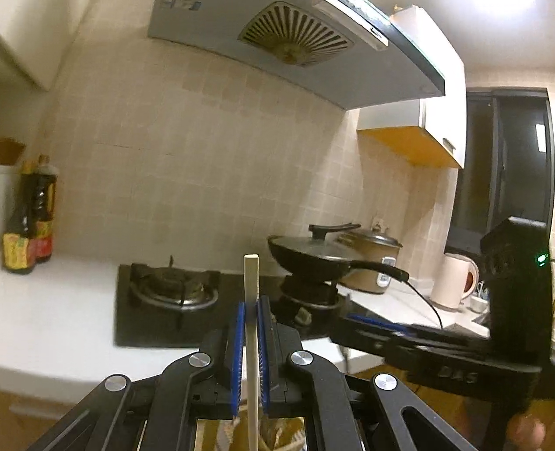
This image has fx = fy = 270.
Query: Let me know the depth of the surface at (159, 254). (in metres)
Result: roughly 0.844 metres
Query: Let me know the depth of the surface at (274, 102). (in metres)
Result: roughly 0.959 metres
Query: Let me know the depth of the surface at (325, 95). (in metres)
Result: roughly 1.056 metres
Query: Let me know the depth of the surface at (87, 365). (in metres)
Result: roughly 0.268 metres
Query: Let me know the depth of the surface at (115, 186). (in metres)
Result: roughly 0.732 metres
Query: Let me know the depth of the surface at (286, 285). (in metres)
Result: roughly 0.805 metres
